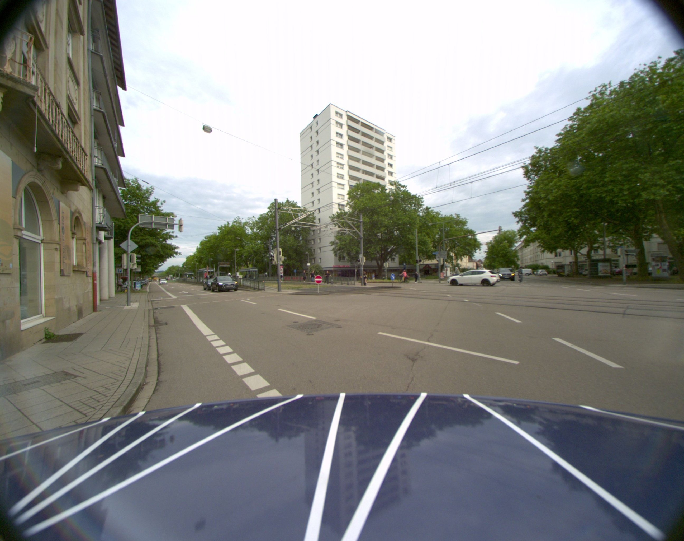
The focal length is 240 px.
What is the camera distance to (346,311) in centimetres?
1031

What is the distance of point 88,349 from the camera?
19.0 feet

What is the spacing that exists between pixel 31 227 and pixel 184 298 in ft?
44.5

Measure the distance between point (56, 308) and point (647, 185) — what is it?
107 feet

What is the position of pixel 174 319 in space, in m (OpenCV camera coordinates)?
(-7.11, 1.95, 10.11)

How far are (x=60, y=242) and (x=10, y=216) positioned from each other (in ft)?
10.6

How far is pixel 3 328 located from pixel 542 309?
47.7ft

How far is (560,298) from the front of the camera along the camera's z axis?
1221 cm

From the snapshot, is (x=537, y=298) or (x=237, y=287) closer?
(x=537, y=298)

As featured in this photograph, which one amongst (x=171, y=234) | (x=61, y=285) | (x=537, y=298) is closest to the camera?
(x=61, y=285)

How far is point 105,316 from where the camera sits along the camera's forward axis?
10.4 metres

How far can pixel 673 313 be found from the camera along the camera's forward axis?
7592 mm

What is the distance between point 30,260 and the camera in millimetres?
6383

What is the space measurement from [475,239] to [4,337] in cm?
7031

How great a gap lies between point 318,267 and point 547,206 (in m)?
43.2

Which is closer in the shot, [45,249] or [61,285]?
[45,249]

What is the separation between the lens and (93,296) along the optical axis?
10.8m

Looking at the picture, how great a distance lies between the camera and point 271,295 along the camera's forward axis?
1818 centimetres

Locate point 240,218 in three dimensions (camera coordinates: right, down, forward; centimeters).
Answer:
(-3261, -1711, 7599)

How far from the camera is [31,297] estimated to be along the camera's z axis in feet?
21.0

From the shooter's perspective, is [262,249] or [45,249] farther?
[262,249]

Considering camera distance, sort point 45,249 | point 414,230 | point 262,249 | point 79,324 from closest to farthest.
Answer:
point 45,249 < point 79,324 < point 414,230 < point 262,249

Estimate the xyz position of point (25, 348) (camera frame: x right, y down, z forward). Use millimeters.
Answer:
(-6862, 1623, 5184)
